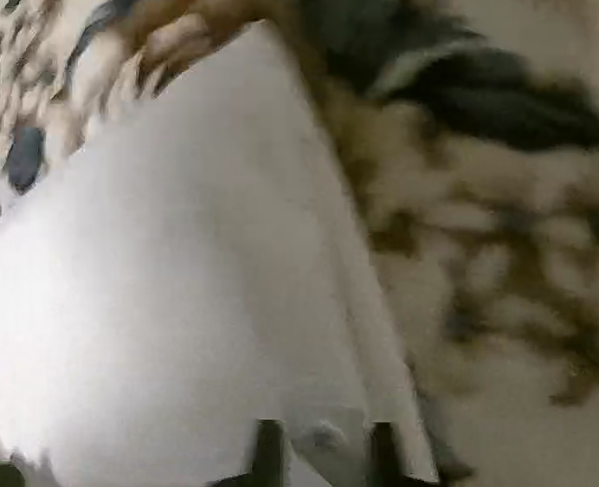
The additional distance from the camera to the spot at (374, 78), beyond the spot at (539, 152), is 28 mm.
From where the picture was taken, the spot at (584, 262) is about 142 mm away.
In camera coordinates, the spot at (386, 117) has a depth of 171 mm.
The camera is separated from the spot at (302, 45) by 188 mm.
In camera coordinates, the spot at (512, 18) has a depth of 148 mm.
